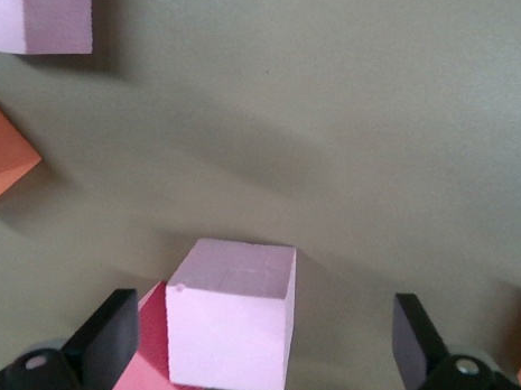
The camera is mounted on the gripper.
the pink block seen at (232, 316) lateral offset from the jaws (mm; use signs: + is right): -21
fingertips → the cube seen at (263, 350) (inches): 3
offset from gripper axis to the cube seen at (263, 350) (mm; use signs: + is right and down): (-5, 46)
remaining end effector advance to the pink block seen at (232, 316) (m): 0.06
